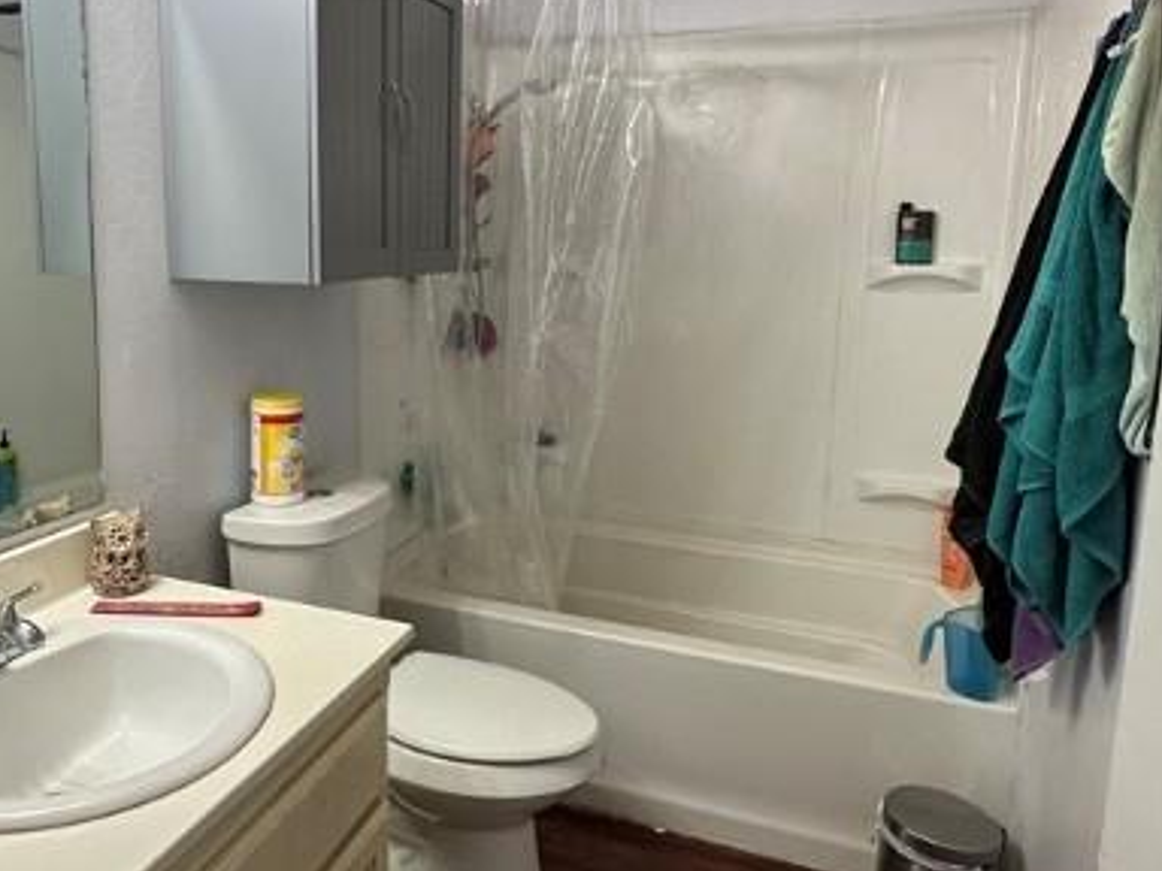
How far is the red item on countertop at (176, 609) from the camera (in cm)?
139.3
